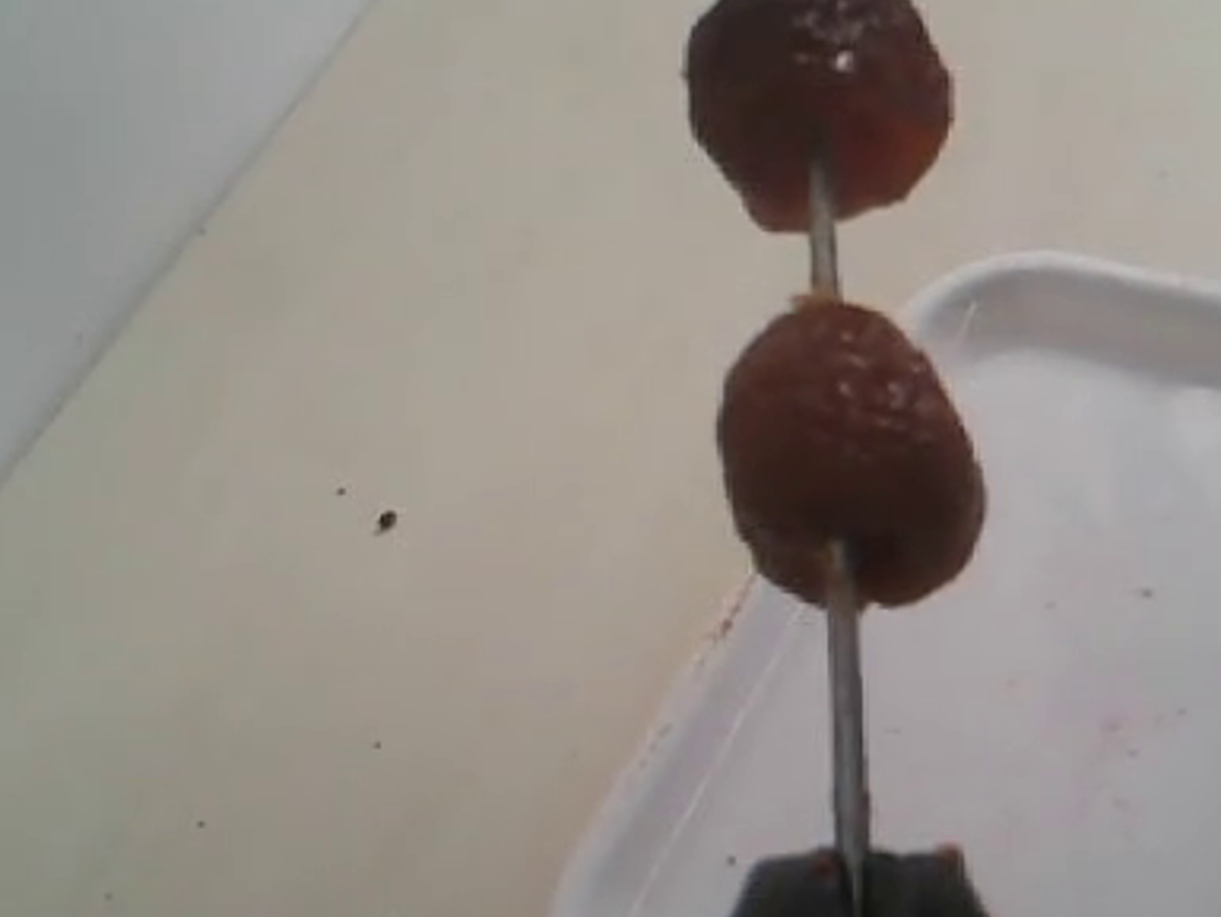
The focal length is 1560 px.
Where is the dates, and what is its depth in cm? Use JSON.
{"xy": [822, 87], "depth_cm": 13.2}
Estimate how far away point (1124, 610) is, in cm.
30.1
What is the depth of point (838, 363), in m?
0.118
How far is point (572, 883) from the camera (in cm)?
28.5
